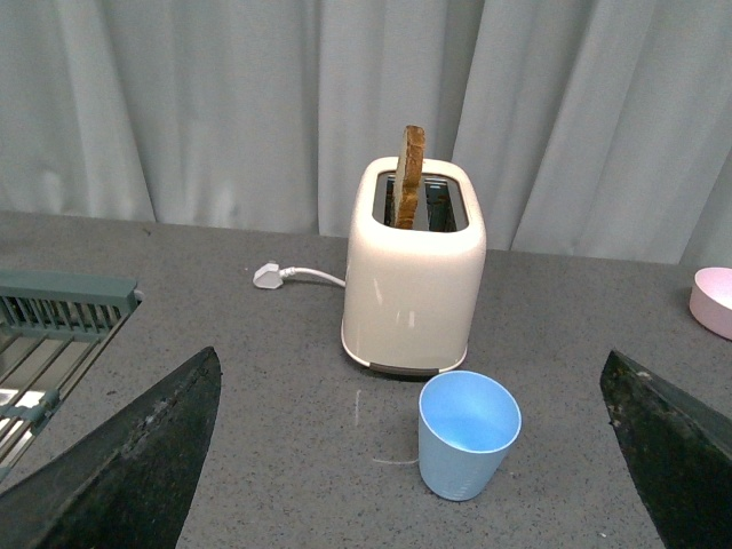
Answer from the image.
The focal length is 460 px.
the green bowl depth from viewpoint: Not in frame
nearer item, the spot at [206, 509] vs the white plug: The spot at [206, 509]
